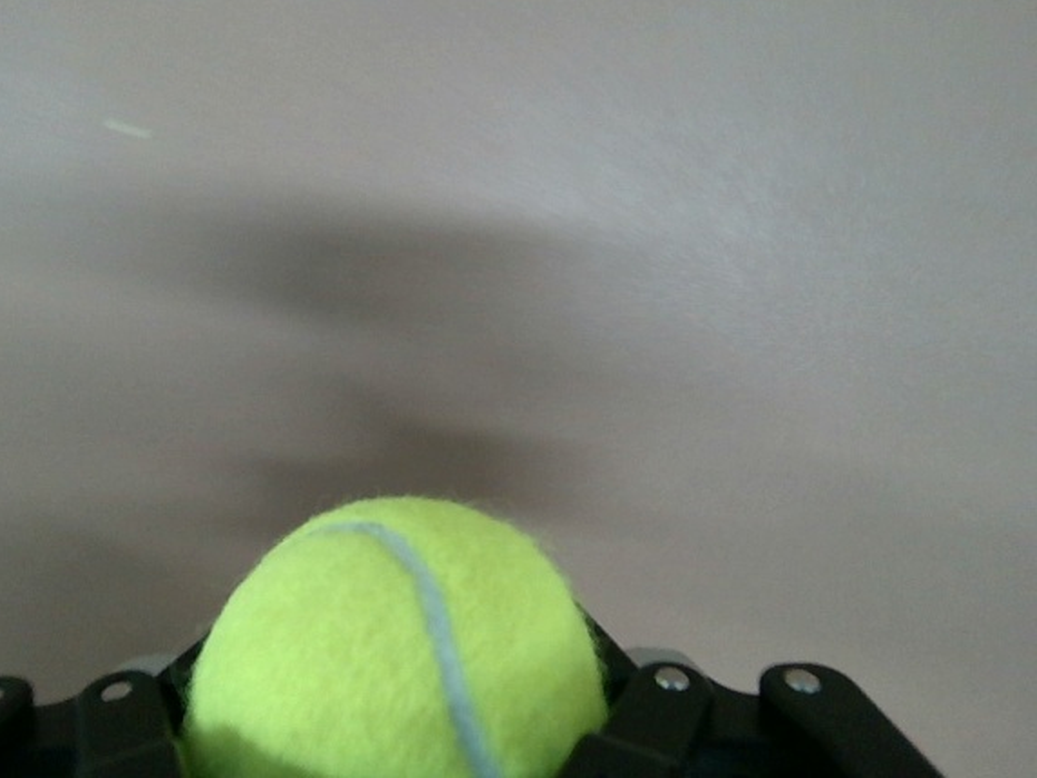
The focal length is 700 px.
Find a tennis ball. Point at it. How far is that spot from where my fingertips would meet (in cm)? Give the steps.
Where the fingertips would meet: pixel (415, 601), depth ≈ 16.4 cm
Tennis ball: pixel (407, 641), depth ≈ 9.7 cm
Ahead = object depth − fingertip depth = 9.7 − 16.4 = -6.7 cm
Right of the fingertips ≈ 0.3 cm
Down from the fingertips ≈ -1.9 cm
Straight-line distance = √(ahead² + right² + down²) = √((-6.7)² + 0.3² + (-1.9)²) = 7.0 cm
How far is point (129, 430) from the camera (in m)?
0.266
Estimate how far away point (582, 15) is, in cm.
23.3
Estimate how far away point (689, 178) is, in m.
0.239
